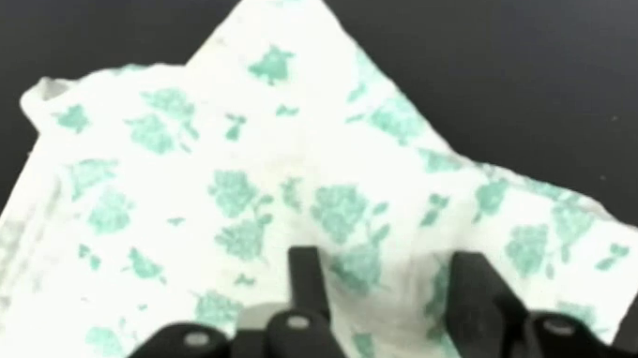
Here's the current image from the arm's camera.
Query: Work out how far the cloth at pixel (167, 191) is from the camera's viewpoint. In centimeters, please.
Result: about 16.6 centimeters
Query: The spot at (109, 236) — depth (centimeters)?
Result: about 16.7 centimeters
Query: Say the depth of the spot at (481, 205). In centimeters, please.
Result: about 16.5 centimeters
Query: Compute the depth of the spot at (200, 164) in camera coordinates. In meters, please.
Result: about 0.166 meters
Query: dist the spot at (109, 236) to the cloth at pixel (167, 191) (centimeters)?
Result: about 1.9 centimeters
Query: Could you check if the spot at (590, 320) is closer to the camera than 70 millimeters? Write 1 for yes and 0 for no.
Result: 0
